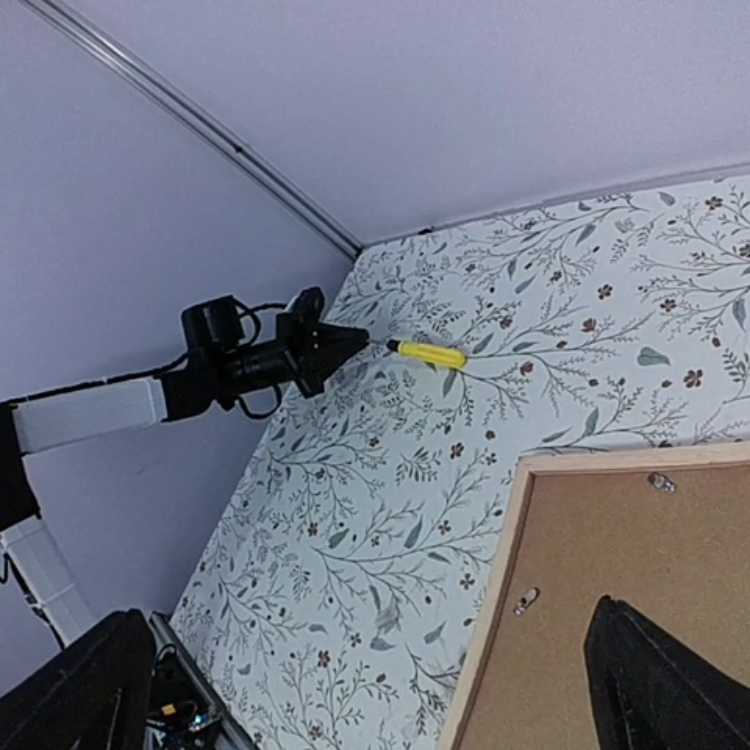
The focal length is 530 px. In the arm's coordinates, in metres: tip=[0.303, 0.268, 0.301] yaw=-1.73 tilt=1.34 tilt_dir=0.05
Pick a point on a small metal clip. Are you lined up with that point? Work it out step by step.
Small metal clip: pixel (530, 597)
Going straight down, the gripper lands at: (693, 704)
Offset right in the image ≈ -0.092 m
Offset up in the image ≈ 0.113 m
Image right, in the arm's axes = (cos(yaw), sin(yaw)) = (cos(-1.73), sin(-1.73)) = (-0.159, -0.987)
Image up, in the arm's axes = (-sin(yaw), cos(yaw)) = (0.987, -0.159)
Move = offset right × image right + offset up × image up = -0.092 × (-0.159, -0.987) + 0.113 × (0.987, -0.159) = (0.126, 0.073) m
New position = tip + move = (0.303, 0.268) + (0.126, 0.073) = (0.429, 0.341) m
Length of the move = √(0.126² + 0.073²) = 0.146 m
Lined up (within 0.02 m)? 0.146 ≥ 0.02, so no
